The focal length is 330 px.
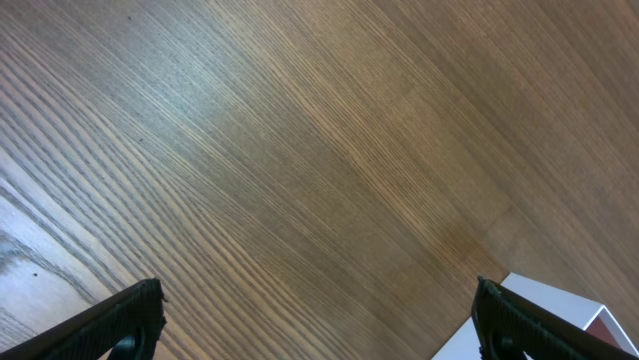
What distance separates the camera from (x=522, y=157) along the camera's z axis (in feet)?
1.145

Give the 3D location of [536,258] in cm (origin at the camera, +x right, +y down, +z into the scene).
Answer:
(23.8, 8.5, 35.2)

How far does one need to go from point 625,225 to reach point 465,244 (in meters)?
0.221

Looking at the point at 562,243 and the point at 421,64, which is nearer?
the point at 421,64

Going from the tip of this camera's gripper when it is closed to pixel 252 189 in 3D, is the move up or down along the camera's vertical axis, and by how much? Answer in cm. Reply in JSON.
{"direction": "up", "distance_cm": 2.6}

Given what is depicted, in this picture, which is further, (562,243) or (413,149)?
(562,243)

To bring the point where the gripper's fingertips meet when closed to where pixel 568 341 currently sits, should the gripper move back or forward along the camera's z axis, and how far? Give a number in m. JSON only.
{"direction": "back", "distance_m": 0.035}

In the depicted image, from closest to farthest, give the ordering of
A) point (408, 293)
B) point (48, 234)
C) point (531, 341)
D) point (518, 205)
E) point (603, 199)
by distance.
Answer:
point (531, 341), point (48, 234), point (408, 293), point (518, 205), point (603, 199)

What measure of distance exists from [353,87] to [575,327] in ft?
0.882

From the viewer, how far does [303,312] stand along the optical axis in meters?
0.293

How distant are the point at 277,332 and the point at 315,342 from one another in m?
0.037

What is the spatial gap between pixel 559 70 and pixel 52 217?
515 mm

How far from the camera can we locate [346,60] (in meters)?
0.305

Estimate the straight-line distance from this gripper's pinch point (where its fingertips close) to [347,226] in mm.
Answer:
209

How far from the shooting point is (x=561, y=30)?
1.195 feet

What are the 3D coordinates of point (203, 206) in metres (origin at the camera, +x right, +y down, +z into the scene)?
(-0.099, 0.022, 0.273)

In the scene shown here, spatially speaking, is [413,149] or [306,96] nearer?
[306,96]

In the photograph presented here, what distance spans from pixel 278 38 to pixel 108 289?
25.4cm

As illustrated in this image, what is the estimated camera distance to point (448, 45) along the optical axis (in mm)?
330

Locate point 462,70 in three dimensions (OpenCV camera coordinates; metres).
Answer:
(0.148, -0.114, 0.334)

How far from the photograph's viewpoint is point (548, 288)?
29.6 centimetres

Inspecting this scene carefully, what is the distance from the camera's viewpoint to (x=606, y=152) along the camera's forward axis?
1.237 feet

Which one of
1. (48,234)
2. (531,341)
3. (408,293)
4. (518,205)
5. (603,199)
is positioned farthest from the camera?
(603,199)

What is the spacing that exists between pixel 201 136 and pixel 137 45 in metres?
0.089

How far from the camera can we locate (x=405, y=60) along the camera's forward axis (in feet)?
1.045

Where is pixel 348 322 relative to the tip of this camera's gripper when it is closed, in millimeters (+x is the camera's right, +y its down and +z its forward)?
(28, 99, 207)

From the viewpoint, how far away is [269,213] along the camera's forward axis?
28.6 centimetres
